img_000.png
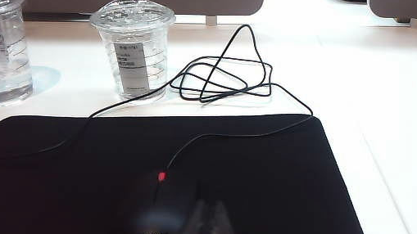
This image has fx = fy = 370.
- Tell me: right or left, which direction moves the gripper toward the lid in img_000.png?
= left
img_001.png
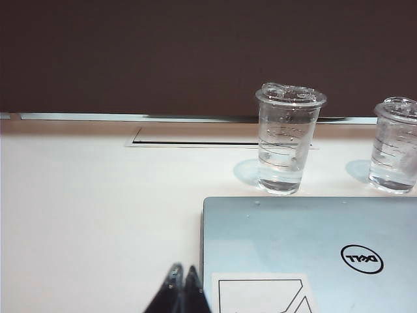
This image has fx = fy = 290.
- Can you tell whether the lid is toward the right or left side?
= right
